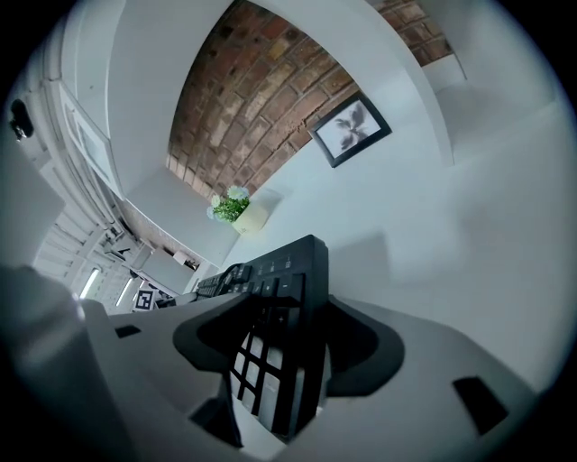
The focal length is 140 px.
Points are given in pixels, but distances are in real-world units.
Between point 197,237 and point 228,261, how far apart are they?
0.17 metres

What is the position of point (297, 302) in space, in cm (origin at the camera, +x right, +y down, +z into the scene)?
(0.6, 5.0, 8.5)

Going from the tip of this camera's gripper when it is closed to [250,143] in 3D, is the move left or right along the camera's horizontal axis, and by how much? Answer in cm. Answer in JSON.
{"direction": "left", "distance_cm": 12.6}

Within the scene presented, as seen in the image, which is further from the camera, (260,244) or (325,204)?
(260,244)

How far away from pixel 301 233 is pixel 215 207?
282mm

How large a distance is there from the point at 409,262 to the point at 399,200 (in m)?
0.08

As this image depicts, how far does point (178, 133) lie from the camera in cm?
42.0

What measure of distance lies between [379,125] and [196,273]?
1.92 m

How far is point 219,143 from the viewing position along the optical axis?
44.3 cm

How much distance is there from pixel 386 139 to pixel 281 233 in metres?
0.30

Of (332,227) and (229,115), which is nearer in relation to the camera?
(332,227)

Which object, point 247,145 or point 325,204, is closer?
point 325,204

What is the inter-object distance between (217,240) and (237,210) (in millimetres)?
260

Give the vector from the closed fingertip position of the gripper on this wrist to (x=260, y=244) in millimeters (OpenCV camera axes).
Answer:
(-69, -12, 260)

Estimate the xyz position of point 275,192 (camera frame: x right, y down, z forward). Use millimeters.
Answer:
(-44, -128, 468)

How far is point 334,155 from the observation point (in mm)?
293

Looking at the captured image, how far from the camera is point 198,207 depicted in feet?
1.85

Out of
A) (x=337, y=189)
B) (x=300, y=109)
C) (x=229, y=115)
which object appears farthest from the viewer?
(x=229, y=115)

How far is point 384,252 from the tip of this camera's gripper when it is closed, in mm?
106

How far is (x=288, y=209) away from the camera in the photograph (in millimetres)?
363

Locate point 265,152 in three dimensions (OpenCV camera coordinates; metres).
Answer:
(-0.079, -0.274, 0.444)

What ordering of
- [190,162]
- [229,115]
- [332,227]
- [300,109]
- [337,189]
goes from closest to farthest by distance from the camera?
1. [332,227]
2. [337,189]
3. [300,109]
4. [229,115]
5. [190,162]

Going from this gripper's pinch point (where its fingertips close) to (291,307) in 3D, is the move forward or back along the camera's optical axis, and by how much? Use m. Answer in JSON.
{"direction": "back", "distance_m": 0.019}

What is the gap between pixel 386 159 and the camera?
0.18 metres

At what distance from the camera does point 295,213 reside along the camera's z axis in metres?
0.32

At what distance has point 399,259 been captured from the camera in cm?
10.0

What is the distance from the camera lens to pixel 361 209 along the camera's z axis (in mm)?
169
